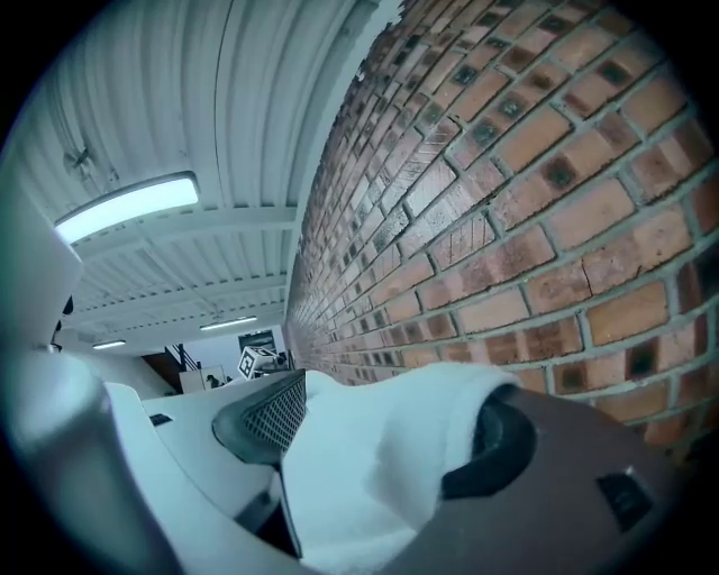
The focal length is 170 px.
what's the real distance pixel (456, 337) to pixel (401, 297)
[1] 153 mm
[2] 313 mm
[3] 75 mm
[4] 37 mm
1
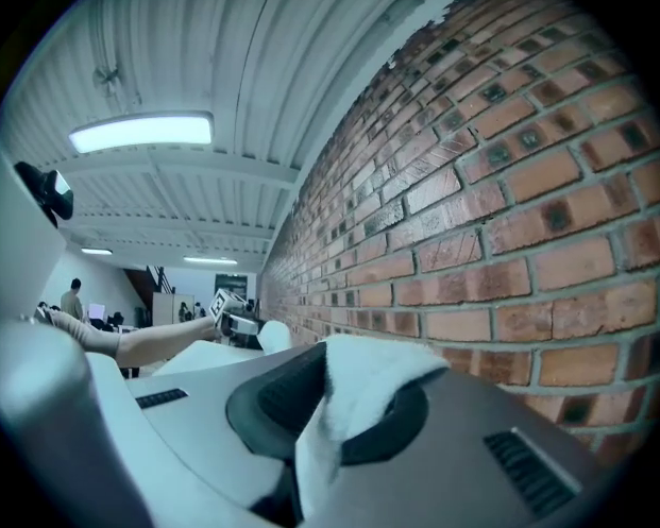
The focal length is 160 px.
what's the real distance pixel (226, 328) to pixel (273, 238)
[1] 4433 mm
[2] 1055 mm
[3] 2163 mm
3
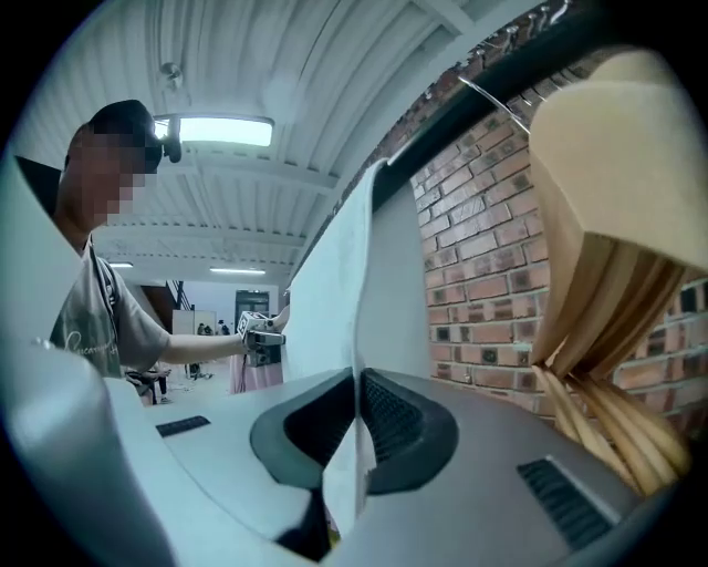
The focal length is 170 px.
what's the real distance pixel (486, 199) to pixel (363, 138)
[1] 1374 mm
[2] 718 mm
1
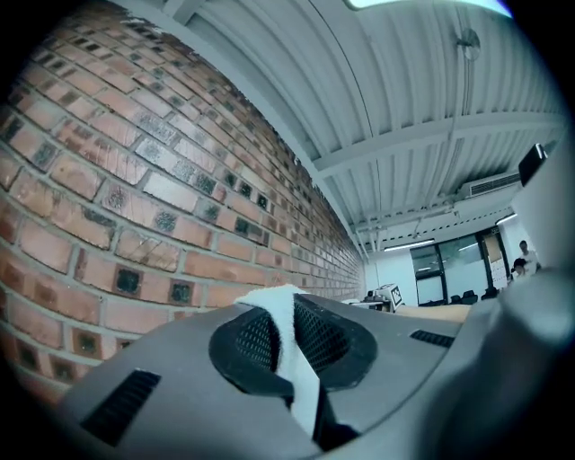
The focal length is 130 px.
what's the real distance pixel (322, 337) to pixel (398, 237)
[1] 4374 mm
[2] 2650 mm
1
